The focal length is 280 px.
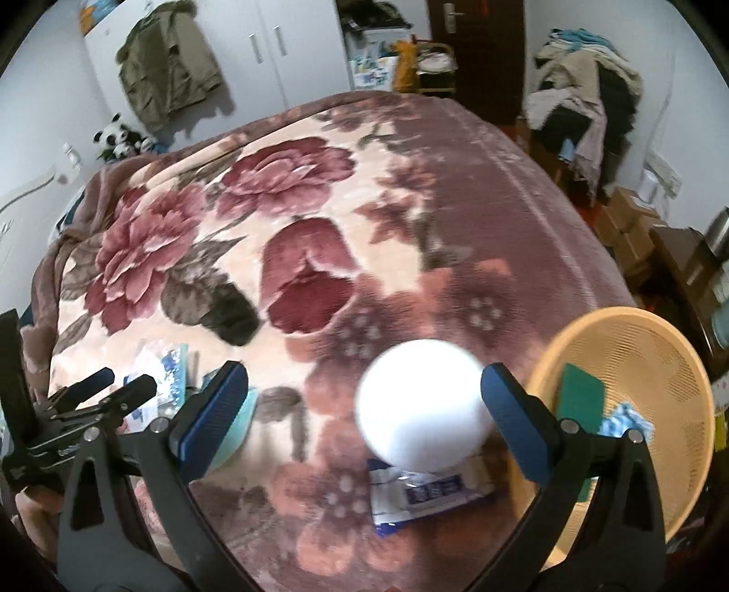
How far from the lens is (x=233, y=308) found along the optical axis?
1.254ft

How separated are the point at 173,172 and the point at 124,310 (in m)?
0.551

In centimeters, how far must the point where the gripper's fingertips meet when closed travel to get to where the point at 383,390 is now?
6.7

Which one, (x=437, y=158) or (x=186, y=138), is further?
(x=186, y=138)

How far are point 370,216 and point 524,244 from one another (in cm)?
27.7

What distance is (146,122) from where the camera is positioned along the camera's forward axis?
107.9 centimetres

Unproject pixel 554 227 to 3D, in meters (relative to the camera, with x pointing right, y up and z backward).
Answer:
(0.347, 0.113, -0.405)

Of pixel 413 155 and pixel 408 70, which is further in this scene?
pixel 408 70

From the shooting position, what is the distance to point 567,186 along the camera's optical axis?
3.764 feet

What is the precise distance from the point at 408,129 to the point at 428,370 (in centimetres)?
74.3

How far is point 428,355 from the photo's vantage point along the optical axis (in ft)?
0.639

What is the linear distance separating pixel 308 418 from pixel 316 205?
419mm

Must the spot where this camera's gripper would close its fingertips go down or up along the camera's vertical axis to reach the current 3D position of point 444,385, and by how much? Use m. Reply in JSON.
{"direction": "down", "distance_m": 0.030}

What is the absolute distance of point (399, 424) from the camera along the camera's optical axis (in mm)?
173

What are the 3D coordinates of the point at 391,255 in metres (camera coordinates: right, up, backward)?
(0.049, 0.055, -0.435)

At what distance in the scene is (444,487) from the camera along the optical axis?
0.229 m

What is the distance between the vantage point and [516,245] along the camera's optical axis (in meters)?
0.398

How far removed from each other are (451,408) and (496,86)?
2.426 m

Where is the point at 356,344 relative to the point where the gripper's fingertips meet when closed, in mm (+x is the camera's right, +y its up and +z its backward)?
(-6, -32, -220)

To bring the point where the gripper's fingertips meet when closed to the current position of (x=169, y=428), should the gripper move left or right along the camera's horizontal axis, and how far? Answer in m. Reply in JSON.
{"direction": "left", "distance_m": 0.060}

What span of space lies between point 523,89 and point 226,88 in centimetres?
222.2

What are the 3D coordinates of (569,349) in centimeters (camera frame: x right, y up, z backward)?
(21.2, -6.0, -22.2)

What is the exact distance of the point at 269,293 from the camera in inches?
17.35

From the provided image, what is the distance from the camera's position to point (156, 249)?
0.628m

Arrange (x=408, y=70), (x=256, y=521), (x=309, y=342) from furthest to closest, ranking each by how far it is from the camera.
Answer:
(x=408, y=70) → (x=309, y=342) → (x=256, y=521)

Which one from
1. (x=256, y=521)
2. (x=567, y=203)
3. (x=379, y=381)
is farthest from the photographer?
(x=567, y=203)

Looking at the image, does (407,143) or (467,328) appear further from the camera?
(407,143)
